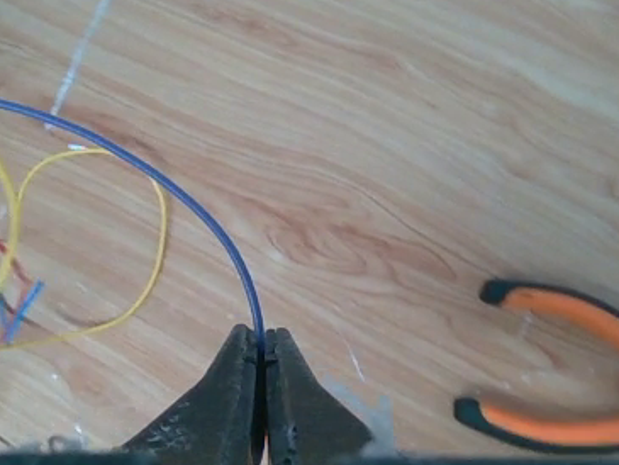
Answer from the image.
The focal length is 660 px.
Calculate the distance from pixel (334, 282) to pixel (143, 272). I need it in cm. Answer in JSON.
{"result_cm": 8.5}
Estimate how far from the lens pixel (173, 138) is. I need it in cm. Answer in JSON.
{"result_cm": 30.4}
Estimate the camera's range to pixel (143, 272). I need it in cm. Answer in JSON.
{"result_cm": 28.9}
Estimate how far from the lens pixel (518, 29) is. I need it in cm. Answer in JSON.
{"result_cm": 30.7}
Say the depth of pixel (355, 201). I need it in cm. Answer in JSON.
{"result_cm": 29.2}
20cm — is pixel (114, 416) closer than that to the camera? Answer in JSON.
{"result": false}
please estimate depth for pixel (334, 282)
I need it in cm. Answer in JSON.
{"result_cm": 28.3}
